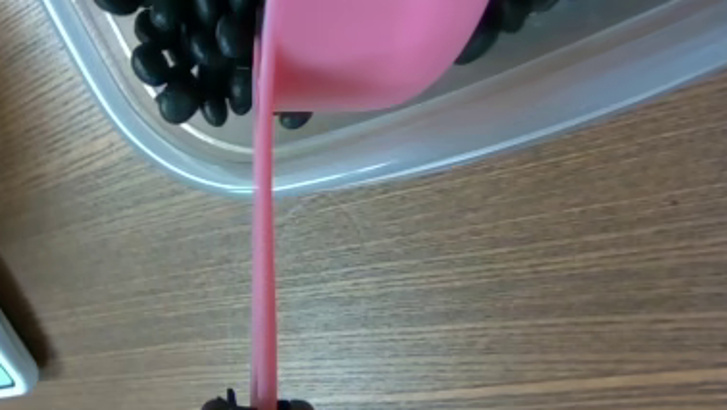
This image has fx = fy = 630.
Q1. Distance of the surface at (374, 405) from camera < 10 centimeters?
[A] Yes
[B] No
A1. [B] No

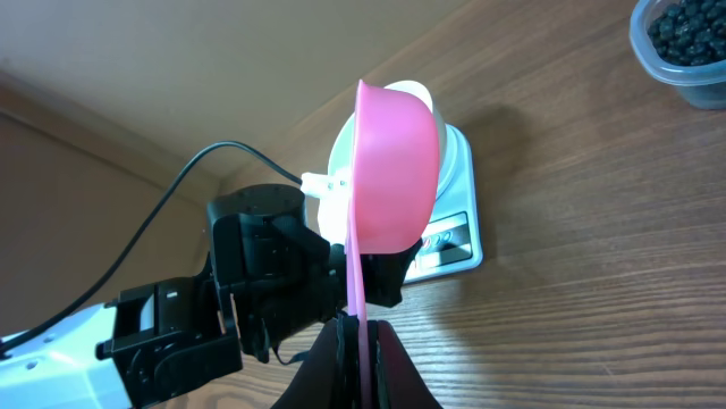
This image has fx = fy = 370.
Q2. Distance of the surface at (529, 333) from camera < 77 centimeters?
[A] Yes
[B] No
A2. [A] Yes

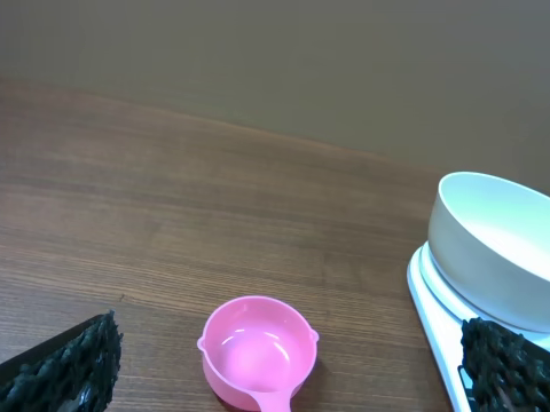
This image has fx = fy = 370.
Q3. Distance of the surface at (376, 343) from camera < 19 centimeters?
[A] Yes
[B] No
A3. [B] No

